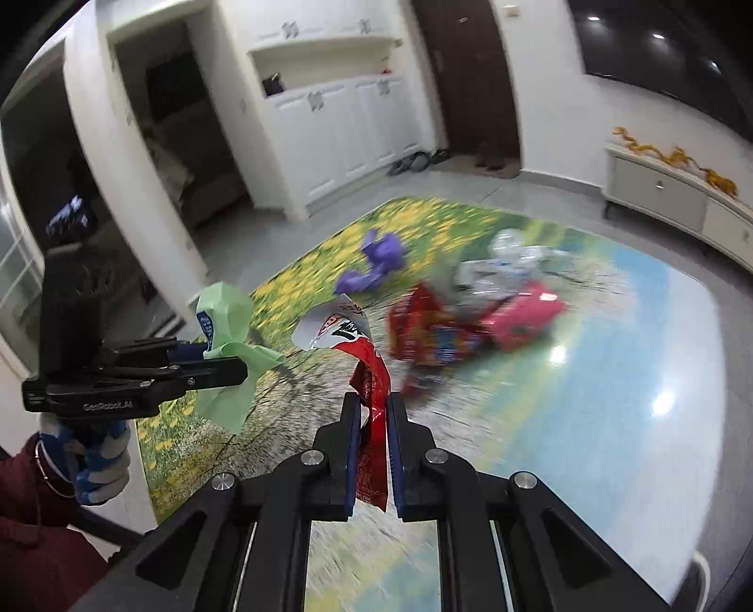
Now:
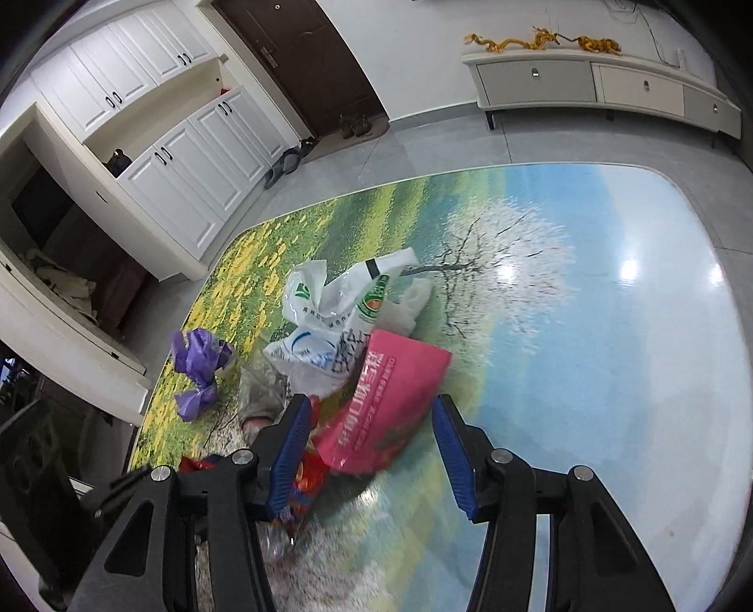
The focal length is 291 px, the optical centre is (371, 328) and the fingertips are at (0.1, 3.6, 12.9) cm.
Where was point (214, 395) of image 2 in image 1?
[379, 285]
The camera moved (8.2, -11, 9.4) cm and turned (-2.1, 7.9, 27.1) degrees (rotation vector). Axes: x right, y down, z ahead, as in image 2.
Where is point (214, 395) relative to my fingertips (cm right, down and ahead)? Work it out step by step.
Match in image 1: (379, 285)
Lens distortion: too large to triangulate
Estimated depth ~ 22.8 cm
Right of the camera ~ -14.0 cm
Down from the camera ~ 6.0 cm
Offset = (right, down, depth) - fingertips = (-14.0, 6.0, 22.8) - (0.1, 3.6, 12.9) = (-14.1, 2.4, 9.9) cm
Would the fingertips close on that exact spot? no
